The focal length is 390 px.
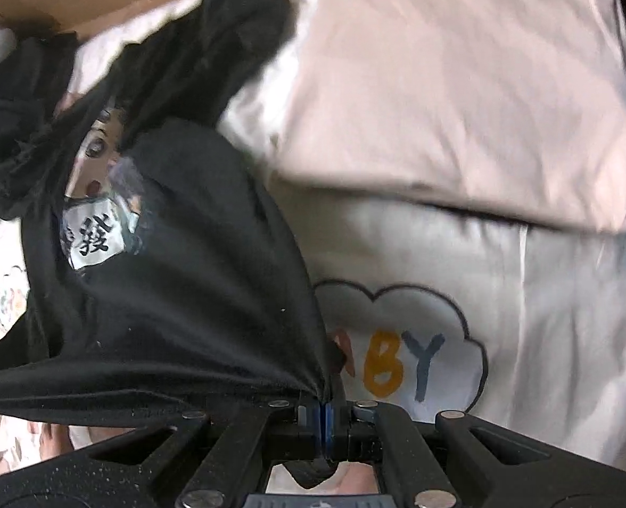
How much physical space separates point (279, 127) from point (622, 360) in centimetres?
33.4

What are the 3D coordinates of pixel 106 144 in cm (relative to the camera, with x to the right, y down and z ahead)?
(-23.8, -13.1, 40.4)

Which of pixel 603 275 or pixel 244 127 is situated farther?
pixel 244 127

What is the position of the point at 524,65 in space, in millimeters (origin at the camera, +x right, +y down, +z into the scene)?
(145, -135, 226)

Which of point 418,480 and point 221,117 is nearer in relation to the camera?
point 418,480

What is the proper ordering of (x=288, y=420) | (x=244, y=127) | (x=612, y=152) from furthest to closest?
(x=244, y=127)
(x=612, y=152)
(x=288, y=420)

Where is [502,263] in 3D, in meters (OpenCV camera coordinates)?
(0.125, 0.004, 0.242)

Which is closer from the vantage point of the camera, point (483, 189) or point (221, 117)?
point (483, 189)

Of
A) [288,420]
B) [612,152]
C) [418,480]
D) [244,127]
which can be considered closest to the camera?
[418,480]

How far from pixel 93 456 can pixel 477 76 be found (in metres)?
0.28

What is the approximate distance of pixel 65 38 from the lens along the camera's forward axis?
1.754 ft

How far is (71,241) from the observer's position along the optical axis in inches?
15.76

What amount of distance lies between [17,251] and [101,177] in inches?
9.95

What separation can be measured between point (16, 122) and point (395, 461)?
0.70 metres

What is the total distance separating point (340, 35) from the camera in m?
0.28

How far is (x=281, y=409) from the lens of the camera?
0.311ft

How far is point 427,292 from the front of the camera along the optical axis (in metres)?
0.26

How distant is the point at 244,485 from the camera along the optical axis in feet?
0.20

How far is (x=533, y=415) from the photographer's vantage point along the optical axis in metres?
0.22

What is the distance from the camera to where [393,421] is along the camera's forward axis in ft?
0.28

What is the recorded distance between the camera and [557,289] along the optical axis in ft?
0.77

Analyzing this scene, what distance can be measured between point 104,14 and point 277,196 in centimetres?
66.4

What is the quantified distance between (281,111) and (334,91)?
0.09 m
